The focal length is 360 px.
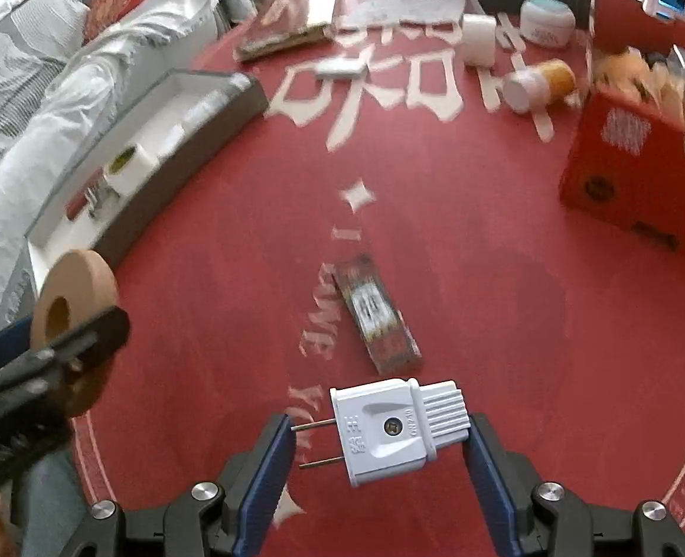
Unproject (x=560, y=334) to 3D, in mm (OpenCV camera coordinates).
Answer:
(114, 26, 165)

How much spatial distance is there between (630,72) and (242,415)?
37.7 cm

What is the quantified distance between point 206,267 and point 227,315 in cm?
4.5

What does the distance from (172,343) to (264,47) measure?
354 millimetres

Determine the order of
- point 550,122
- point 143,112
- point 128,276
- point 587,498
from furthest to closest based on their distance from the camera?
point 143,112 > point 128,276 > point 550,122 > point 587,498

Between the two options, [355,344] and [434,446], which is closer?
[434,446]

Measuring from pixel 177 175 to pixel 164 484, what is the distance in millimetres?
240

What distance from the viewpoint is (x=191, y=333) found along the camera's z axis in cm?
22.2

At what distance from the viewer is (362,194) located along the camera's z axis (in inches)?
9.39

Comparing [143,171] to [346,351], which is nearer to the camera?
[346,351]

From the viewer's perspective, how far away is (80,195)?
0.346 meters

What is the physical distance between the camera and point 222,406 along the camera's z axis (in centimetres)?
19.3

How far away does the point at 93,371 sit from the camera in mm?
125

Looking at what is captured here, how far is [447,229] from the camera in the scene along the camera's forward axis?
8.28 inches

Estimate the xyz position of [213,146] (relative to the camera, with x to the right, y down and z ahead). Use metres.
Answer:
(-0.116, -0.120, 0.299)

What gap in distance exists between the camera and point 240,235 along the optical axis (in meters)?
0.248

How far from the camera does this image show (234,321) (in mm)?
217

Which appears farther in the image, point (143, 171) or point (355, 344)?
point (143, 171)

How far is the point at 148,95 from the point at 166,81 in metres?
0.030

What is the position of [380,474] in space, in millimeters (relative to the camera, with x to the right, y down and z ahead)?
(10, 57, 95)

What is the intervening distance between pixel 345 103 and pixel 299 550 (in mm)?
328

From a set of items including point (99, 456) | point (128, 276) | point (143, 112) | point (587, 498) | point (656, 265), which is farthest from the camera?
point (143, 112)

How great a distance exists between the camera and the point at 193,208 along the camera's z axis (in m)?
0.279
